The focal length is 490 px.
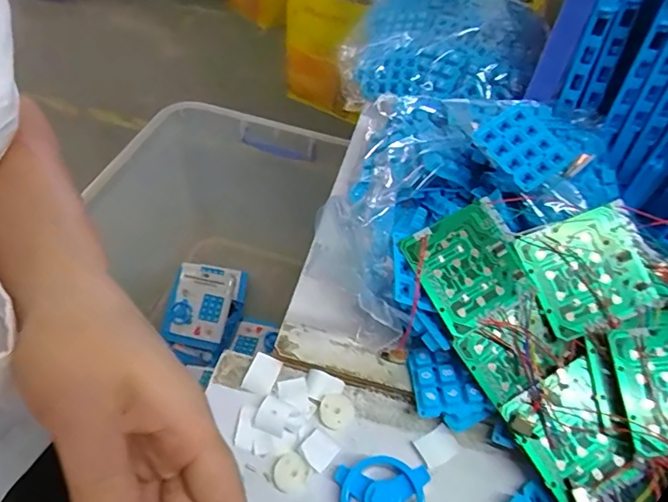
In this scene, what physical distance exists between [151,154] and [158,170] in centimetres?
4.3

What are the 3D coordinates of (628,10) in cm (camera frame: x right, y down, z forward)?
(25.4, -20.7, 42.0)

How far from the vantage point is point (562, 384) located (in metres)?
0.31

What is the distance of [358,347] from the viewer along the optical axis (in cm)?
35.1

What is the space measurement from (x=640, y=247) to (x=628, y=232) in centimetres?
1.2

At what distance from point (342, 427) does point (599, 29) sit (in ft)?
1.28

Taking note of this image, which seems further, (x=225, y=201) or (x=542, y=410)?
(x=225, y=201)

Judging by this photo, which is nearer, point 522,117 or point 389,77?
point 522,117

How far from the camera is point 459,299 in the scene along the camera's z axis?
0.31 meters

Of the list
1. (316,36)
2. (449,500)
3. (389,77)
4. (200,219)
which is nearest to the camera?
(449,500)

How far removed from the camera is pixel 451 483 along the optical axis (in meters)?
0.30

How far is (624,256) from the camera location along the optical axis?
31.6cm

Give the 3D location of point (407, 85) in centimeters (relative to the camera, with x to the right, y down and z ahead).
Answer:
(7.9, -17.8, 52.5)

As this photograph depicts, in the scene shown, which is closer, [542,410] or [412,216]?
[542,410]

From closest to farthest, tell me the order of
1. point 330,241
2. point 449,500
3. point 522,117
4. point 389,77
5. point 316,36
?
point 449,500
point 522,117
point 330,241
point 389,77
point 316,36

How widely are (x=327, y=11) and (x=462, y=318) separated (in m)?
1.28

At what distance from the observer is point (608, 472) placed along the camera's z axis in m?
0.29

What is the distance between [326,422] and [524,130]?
25.6 cm

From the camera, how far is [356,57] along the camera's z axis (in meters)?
0.56

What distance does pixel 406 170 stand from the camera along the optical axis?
40.4 cm

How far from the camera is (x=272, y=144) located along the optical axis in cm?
106.2

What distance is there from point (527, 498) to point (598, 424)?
0.206ft

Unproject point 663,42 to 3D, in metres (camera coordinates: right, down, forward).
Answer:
(0.279, -0.176, 0.411)
